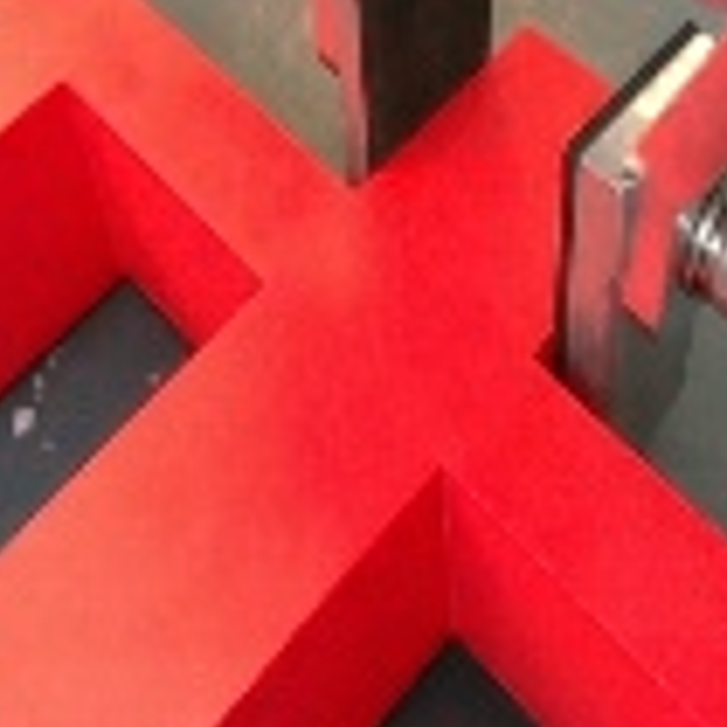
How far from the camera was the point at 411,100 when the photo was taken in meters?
0.155

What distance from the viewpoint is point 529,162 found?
0.153 metres

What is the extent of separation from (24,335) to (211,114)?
42 millimetres

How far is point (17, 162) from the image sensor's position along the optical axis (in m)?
0.171

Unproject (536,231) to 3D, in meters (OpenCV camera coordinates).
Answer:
(0.023, -0.013, 0.146)

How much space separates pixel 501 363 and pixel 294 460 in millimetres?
28

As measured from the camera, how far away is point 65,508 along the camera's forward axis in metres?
0.133

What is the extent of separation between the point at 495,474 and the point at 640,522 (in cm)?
1.8

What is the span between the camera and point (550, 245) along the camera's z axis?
0.145m

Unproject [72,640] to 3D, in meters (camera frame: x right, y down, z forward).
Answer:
(-0.033, 0.024, 0.124)

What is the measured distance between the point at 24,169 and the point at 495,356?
79mm

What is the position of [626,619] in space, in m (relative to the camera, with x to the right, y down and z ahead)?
(0.029, 0.021, 0.117)

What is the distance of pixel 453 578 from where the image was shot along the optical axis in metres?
0.143

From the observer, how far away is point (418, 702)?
144 millimetres

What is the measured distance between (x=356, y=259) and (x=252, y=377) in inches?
0.76

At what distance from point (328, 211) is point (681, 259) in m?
0.051

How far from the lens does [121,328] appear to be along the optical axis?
18.1 cm

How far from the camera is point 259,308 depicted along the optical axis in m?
0.145
